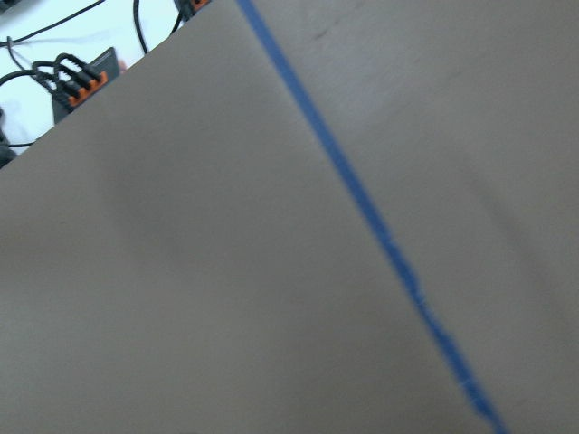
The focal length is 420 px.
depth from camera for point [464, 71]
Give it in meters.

It's 0.270 m away.

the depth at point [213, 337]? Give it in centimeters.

29.7 cm.

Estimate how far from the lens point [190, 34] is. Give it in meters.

Looks like 0.326 m.

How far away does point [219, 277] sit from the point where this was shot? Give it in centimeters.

Point [219, 277] sits about 30.0 cm away.

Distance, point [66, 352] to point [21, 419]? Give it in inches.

Around 2.6 in, point to point.

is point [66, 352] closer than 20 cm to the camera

No.

